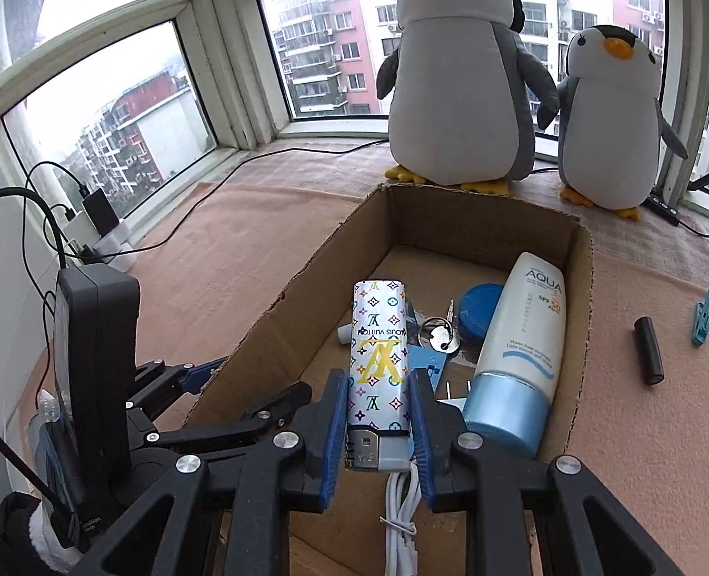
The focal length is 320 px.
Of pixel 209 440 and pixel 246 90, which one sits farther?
pixel 246 90

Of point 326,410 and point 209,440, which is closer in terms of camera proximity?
point 326,410

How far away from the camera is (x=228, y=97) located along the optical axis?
0.510 meters

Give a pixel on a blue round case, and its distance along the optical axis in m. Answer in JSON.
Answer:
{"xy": [479, 308], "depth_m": 0.207}

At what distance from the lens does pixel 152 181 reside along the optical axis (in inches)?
19.63

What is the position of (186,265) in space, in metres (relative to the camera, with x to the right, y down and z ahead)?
(-0.206, -0.028, 0.360)

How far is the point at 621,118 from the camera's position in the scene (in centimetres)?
20.4

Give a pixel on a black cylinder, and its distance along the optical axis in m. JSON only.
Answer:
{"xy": [648, 350], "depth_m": 0.158}

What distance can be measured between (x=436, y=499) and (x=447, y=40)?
1.165 feet

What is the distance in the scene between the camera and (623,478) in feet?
0.396

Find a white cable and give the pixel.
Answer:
[402,524]

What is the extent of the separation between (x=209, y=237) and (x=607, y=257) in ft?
1.493

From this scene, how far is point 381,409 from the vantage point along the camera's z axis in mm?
107

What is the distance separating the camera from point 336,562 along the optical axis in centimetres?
13.3

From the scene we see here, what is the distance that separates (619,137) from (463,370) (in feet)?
0.926

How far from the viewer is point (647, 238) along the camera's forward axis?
0.243 meters

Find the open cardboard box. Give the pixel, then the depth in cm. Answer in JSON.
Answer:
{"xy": [481, 214], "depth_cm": 23.0}

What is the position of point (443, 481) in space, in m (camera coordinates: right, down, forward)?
(0.021, 0.047, 0.067)

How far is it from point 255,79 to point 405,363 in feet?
1.995

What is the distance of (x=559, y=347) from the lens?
15.1 cm

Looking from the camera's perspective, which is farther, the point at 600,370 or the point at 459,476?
the point at 600,370
